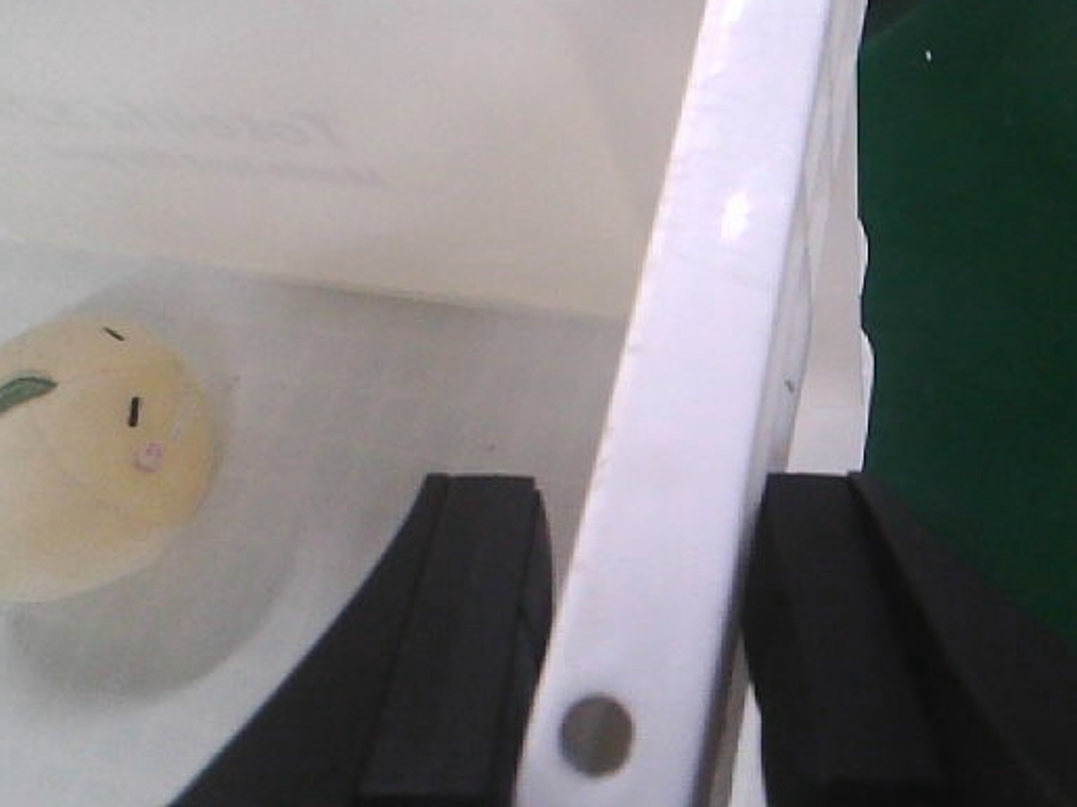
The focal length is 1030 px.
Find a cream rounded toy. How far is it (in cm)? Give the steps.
Position in the image: (97, 442)
Opposite edges: (97, 320), (97, 586)
Span in pixels = 586 − 320 = 266 px
True span ≈ 7.7 cm
Distance = focal length × true span / span in pixels = 1030 × 7.7 / 266 = 29.8 cm
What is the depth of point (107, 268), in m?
0.395
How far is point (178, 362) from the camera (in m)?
0.334
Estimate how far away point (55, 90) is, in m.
0.284
